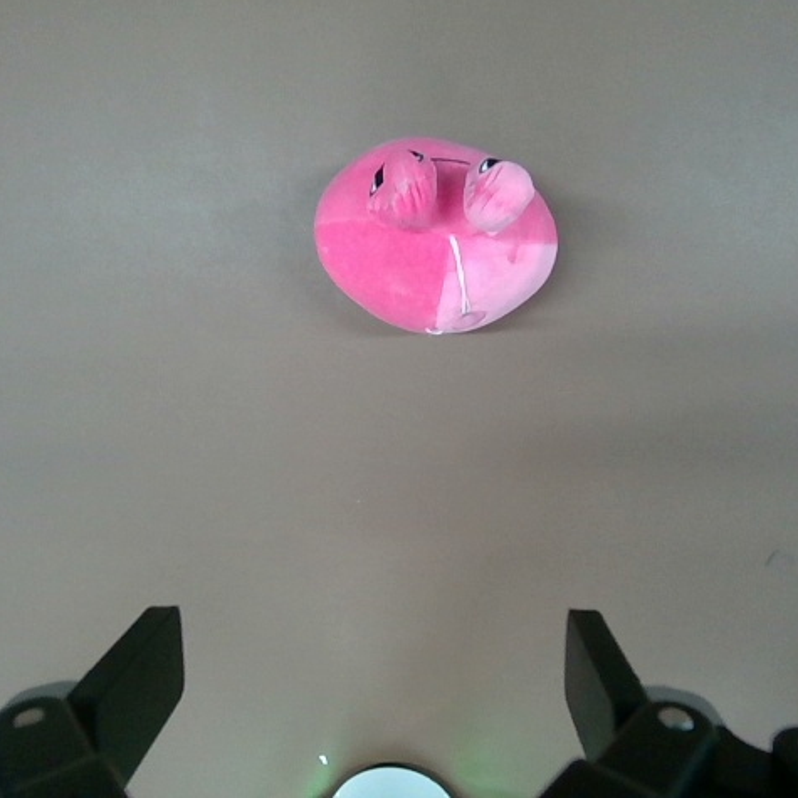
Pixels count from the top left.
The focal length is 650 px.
- vertical gripper jog to the pink toy in wrist frame: Up: 14.7 centimetres
- the pink toy distance along gripper axis: 30.4 centimetres
- left or right from the jaws to the pink toy: Right
